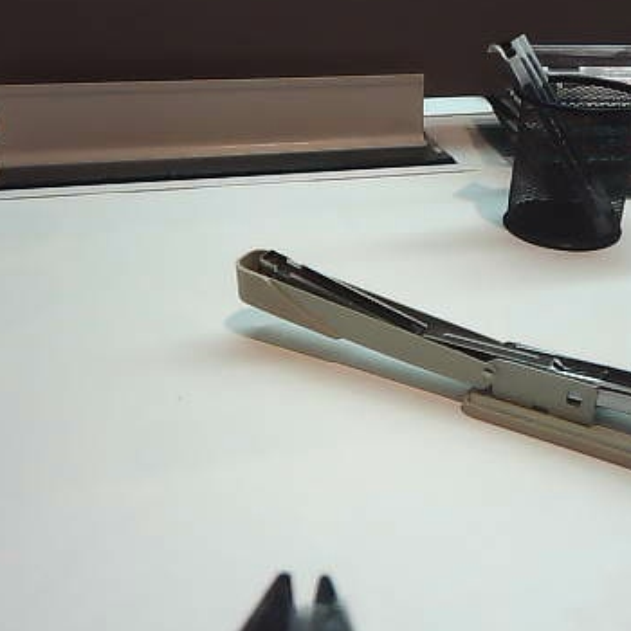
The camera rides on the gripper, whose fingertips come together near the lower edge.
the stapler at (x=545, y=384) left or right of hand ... right
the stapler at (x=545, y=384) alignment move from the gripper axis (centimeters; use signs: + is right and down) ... 8.2, 14.4
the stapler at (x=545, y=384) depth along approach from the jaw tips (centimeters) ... 23.9
